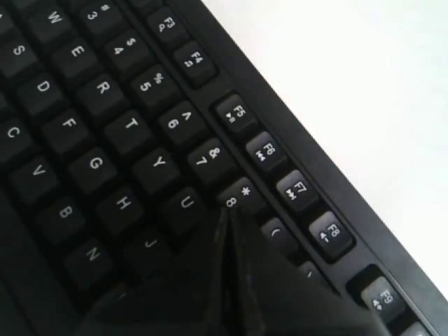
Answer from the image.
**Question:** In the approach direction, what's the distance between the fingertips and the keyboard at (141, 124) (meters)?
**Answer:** 0.030 m.

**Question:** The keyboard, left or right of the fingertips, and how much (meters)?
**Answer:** 0.034 m to the left.

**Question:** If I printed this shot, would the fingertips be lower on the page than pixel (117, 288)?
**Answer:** No.

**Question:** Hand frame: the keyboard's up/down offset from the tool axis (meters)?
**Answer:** 0.037 m up.

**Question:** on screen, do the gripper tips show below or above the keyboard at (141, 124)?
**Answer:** Below.

